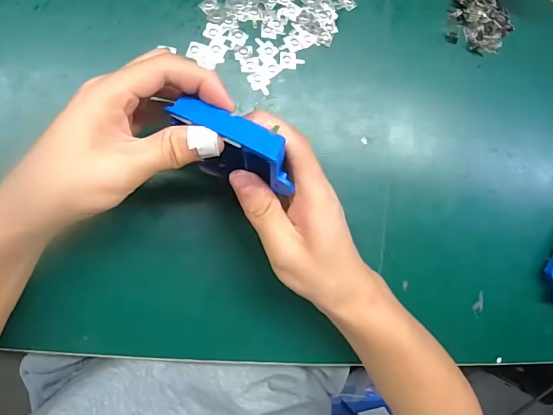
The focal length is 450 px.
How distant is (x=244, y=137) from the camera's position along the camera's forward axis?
234 millimetres

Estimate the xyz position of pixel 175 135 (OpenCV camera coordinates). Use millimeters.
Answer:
(-53, -40, 235)

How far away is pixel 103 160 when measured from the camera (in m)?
0.22

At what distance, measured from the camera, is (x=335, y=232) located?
0.886 feet

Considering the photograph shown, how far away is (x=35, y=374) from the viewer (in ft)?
1.42

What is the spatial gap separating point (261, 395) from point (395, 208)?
24.3 cm

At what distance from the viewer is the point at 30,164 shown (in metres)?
0.22

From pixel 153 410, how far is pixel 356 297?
0.21 m

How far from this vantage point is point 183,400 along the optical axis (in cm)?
38.9

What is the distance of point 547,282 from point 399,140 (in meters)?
0.22

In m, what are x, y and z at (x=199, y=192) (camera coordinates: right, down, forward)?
(-0.058, -0.011, 0.338)

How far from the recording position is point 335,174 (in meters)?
0.36

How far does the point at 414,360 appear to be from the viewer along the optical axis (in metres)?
0.31

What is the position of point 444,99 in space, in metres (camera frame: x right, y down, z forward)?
(0.158, -0.105, 0.388)

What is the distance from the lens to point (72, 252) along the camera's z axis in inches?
12.27

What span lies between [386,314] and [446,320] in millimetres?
122
